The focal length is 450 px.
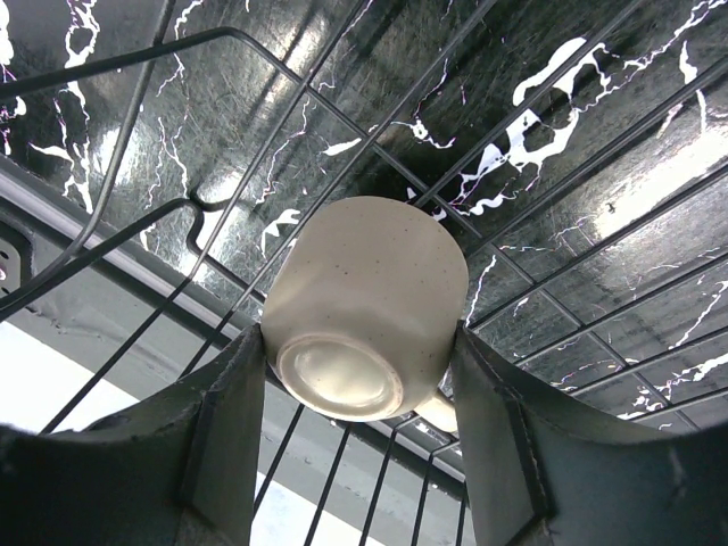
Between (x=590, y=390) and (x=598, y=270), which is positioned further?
(x=590, y=390)

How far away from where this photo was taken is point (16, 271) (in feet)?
0.904

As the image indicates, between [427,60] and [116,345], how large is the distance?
279 mm

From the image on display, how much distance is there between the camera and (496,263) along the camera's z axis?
0.185 metres

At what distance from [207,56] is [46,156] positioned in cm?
11.9

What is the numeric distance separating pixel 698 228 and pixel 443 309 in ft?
0.322

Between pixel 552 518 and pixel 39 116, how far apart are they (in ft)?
0.841

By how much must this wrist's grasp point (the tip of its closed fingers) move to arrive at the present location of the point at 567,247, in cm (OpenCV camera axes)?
(7.9, -3.1, 2.2)

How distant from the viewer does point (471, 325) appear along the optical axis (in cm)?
20.9

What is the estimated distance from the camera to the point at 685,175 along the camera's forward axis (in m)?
0.144

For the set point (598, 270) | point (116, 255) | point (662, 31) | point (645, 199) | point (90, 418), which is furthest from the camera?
point (90, 418)

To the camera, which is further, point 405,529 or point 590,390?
point 405,529

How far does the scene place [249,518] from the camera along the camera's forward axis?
0.105m

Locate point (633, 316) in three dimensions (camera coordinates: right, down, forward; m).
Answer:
(0.109, 0.016, 0.182)

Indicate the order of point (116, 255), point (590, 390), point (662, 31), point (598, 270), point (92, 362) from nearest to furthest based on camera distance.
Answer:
point (662, 31), point (598, 270), point (590, 390), point (116, 255), point (92, 362)

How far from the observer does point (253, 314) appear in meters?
0.252

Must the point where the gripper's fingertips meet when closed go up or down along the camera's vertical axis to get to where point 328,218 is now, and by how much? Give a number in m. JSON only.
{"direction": "up", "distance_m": 0.039}

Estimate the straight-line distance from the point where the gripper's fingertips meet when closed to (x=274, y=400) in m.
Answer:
0.173

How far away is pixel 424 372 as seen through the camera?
0.129m

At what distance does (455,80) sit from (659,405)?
0.177 meters

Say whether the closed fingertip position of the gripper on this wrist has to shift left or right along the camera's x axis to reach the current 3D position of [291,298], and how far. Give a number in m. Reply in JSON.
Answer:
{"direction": "left", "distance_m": 0.020}

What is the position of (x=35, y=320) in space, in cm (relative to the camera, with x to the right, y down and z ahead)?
(-23.7, 3.0, 31.4)

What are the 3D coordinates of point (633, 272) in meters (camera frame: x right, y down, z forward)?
(0.102, -0.002, 0.170)

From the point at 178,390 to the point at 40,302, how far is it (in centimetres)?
28.0

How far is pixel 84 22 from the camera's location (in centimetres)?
17.1

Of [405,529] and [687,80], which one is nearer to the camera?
[687,80]

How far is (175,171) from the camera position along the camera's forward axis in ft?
0.668
